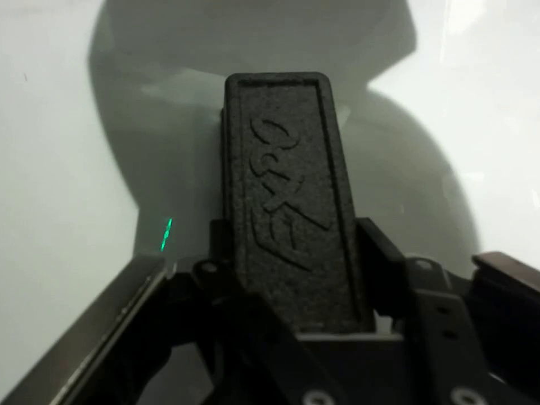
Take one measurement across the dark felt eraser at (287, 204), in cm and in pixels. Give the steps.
Real span ≈ 4.9 cm
Edges: (223, 216), (350, 194)
Span in the image = √((350 - 223)² + (216 - 194)²) = 129 px
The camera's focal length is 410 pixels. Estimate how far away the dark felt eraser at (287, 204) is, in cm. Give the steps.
Depth = focal length × real span / span in the image = 410 × 4.9 / 129 = 15.6 cm
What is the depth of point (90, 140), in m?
0.22
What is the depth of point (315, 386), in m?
0.07
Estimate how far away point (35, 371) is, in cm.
8.3
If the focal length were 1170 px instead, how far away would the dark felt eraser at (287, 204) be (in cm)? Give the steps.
Depth = focal length × real span / span in the image = 1170 × 4.9 / 129 = 44.4 cm
